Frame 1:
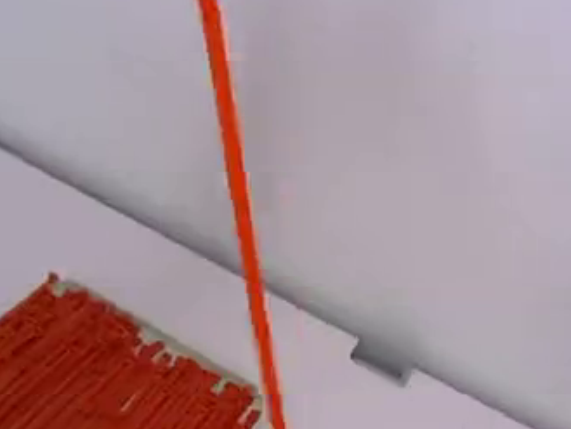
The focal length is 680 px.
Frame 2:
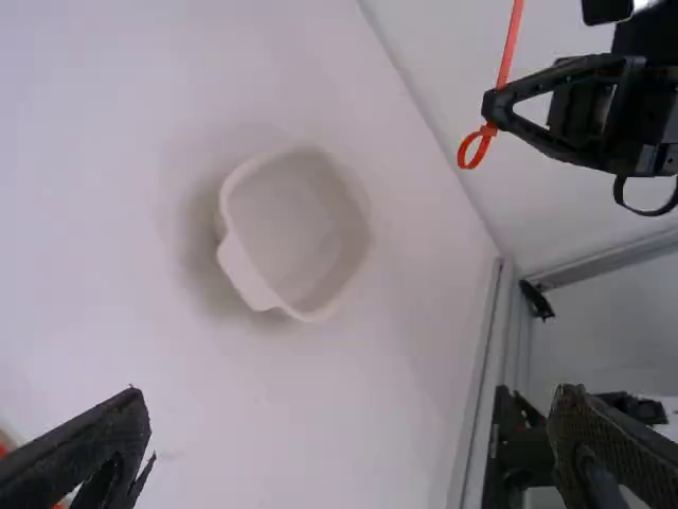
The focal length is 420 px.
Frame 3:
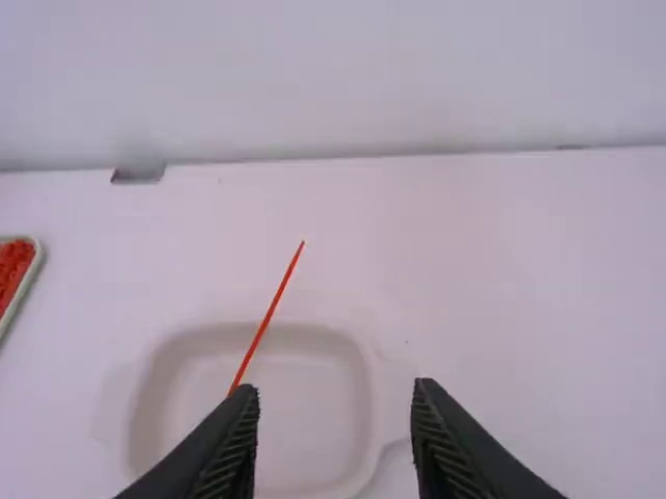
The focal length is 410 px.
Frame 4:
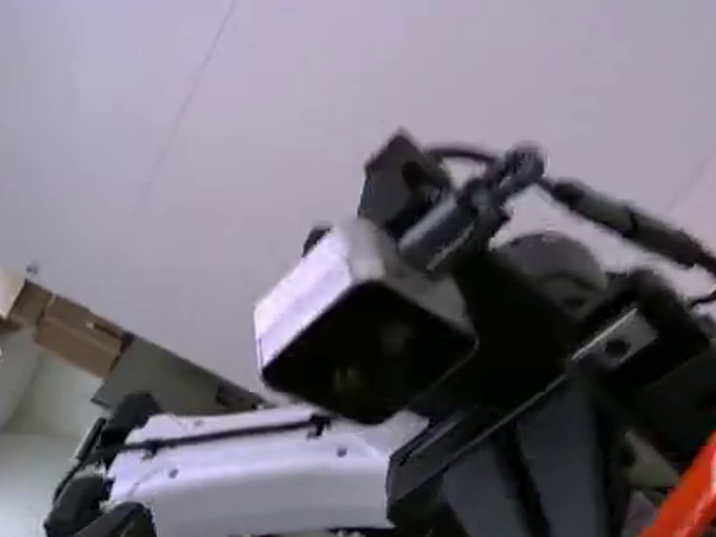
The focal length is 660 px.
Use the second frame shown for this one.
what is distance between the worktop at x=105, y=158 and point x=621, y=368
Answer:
Around 1.155 meters, point to point.
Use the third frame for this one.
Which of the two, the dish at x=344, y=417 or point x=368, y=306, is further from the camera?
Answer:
That's point x=368, y=306.
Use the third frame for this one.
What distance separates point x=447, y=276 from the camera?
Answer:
The camera is 0.422 meters from point x=447, y=276.
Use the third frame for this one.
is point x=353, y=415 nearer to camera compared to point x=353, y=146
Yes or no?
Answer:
yes
